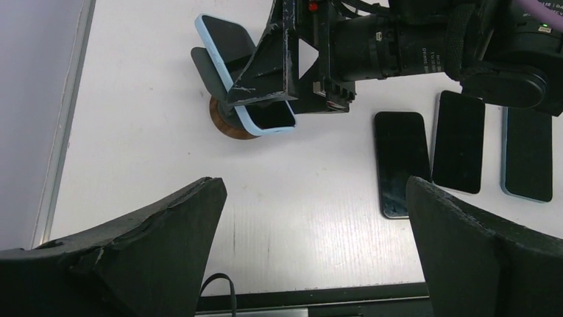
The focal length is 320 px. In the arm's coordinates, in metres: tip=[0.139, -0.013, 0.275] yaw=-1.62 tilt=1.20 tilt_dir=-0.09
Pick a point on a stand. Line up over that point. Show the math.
Stand: pixel (229, 122)
Going straight down, the gripper lands at: (292, 225)
Gap right in the image ≈ -0.080 m
Gap up in the image ≈ 0.116 m
Image right, in the arm's axes = (cos(yaw), sin(yaw)) = (cos(-1.62), sin(-1.62)) = (-0.049, -0.999)
Image up, in the arm's axes = (-sin(yaw), cos(yaw)) = (0.999, -0.049)
Move = gap right × image right + gap up × image up = -0.080 × (-0.049, -0.999) + 0.116 × (0.999, -0.049) = (0.120, 0.074) m
New position = tip + move = (0.139, -0.013) + (0.120, 0.074) = (0.259, 0.061) m
Length of the move = √(0.120² + 0.074²) = 0.141 m
Lined up before moving (within 0.02 m)? 0.141 ≥ 0.02, so no
